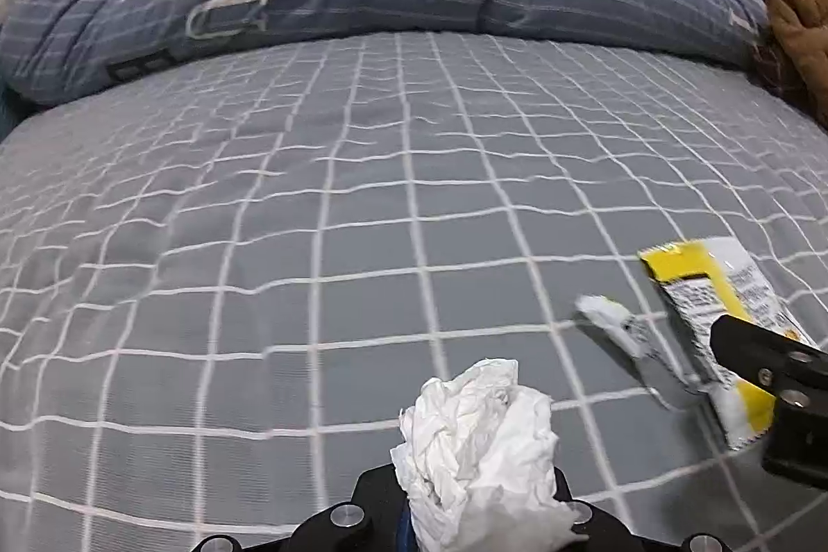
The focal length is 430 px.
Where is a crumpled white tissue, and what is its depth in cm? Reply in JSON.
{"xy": [483, 469], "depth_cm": 8.0}
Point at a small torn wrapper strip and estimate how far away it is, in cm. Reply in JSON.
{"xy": [629, 337], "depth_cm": 15.8}
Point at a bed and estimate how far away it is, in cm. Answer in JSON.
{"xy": [255, 268], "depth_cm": 19.1}
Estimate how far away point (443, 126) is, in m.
0.30
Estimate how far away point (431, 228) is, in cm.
21.1
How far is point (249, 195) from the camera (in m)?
0.23
